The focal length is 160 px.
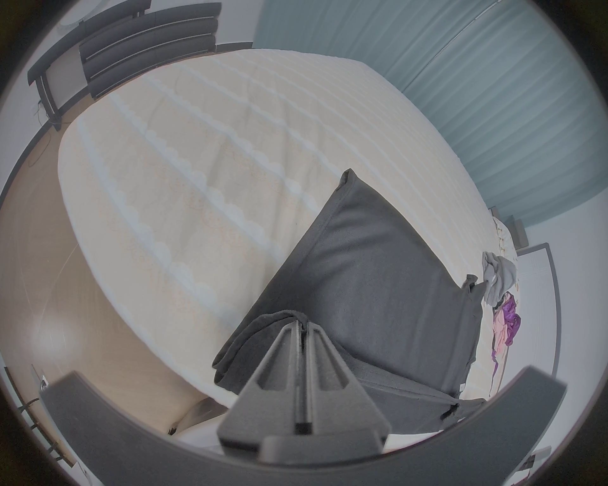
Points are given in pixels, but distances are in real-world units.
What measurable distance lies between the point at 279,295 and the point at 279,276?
0.019 m

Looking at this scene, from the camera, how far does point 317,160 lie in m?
0.222

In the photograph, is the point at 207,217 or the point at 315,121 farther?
the point at 315,121

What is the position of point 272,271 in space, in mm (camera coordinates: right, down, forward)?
(-30, 28, 161)

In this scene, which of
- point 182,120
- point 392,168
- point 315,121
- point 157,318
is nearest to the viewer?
point 157,318

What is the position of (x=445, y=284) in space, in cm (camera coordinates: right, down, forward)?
(28.6, 8.4, 26.1)

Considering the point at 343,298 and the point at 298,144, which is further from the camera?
the point at 298,144

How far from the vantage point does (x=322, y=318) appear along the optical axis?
0.528 ft

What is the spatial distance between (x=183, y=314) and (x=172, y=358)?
0.047 meters

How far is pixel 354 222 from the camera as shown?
0.688 ft

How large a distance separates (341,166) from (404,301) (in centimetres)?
22.4

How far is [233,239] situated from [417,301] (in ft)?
0.902

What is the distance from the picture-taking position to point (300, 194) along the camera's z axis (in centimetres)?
19.6

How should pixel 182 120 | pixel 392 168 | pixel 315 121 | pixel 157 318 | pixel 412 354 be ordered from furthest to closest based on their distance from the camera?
pixel 392 168 > pixel 315 121 > pixel 412 354 > pixel 182 120 > pixel 157 318

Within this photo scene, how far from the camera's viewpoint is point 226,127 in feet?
0.604

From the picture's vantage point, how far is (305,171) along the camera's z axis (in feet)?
0.684

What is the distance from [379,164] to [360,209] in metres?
0.140

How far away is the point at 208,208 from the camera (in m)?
0.152

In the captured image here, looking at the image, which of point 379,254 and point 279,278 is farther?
point 379,254

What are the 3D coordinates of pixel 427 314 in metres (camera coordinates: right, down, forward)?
(0.209, 0.120, 0.223)

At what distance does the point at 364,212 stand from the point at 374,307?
128mm

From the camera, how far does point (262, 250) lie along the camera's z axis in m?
0.163

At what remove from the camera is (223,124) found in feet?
0.602
